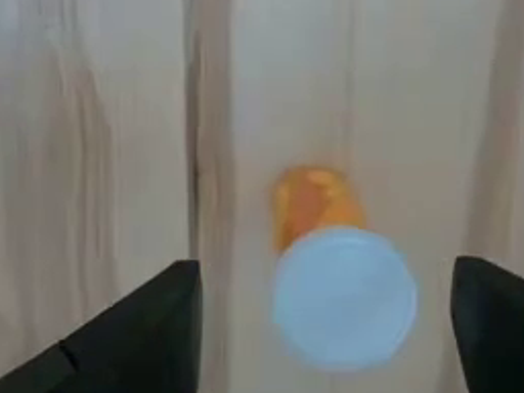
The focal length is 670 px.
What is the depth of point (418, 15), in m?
0.17
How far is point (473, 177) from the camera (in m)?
0.18
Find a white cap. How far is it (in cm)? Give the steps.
Pixel: (344, 281)
Opposite edges: (275, 298), (416, 298)
Span in pixels = 416 - 275 = 141 px
Real span ≈ 2.6 cm
Depth = focal length × real span / span in pixels = 670 × 2.6 / 141 = 12.4 cm
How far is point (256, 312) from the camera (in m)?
0.19
